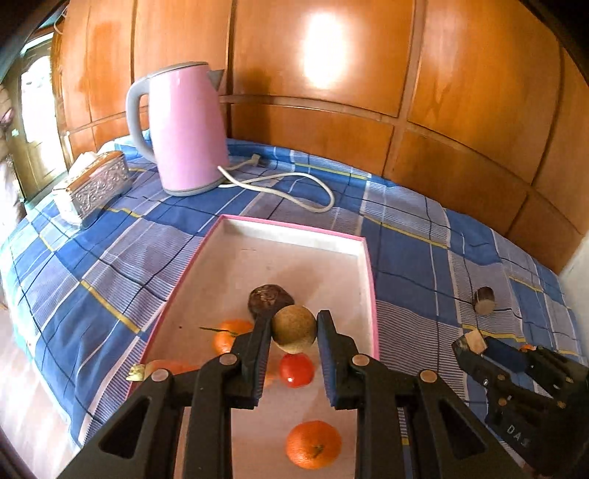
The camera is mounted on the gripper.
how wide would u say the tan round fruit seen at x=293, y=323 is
1 in.

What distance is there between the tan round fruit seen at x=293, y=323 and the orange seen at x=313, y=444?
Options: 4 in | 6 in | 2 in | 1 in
4 in

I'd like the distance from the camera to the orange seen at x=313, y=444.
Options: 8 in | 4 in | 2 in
4 in

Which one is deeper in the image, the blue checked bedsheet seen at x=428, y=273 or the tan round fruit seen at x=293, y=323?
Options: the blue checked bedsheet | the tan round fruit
the blue checked bedsheet

